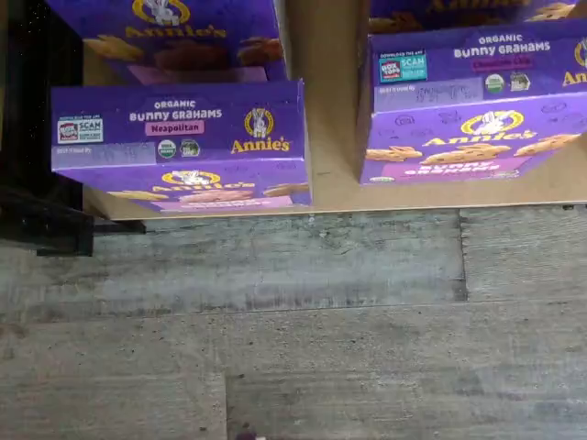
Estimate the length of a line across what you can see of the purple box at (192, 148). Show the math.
True size ≈ 13.6 cm
Opposite edges: (52, 152), (306, 145)
Apparent size = √((306 − 52)² + (152 − 145)²) = 254 px
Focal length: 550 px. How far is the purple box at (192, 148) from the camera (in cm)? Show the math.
Distance from the camera = focal length × true size ÷ apparent size = 550 × 13.6 ÷ 254 = 29.4 cm
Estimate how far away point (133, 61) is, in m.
0.414
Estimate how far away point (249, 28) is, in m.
0.359
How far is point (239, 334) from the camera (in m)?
0.551
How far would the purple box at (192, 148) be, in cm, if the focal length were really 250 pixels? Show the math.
Distance from the camera = focal length × true size ÷ apparent size = 250 × 13.6 ÷ 254 = 13.4 cm
